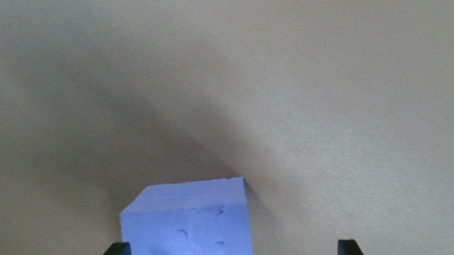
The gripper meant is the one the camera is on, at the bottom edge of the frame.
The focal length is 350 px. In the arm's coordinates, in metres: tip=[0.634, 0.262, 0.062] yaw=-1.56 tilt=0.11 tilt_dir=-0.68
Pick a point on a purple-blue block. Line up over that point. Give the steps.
Purple-blue block: at (187, 231)
Going straight down, the gripper lands at: (235, 236)
Error right in the image: about -0.024 m
Error up in the image: about 0.003 m
Image right, in the arm's axes = (cos(yaw), sin(yaw)) = (cos(-1.56), sin(-1.56)) = (0.011, -1.000)
Image up, in the arm's axes = (-sin(yaw), cos(yaw)) = (1.000, 0.011)
Move = error right * image right + error up * image up = -0.024 * (0.011, -1.000) + 0.003 * (1.000, 0.011) = (0.003, 0.024) m
Target = tip + move = (0.634, 0.262) + (0.003, 0.024) = (0.637, 0.286) m
Length of the move = sqrt(0.003^2 + 0.024^2) = 0.024 m
Lined up already (within 0.02 m)? 0.024 >= 0.02, so no
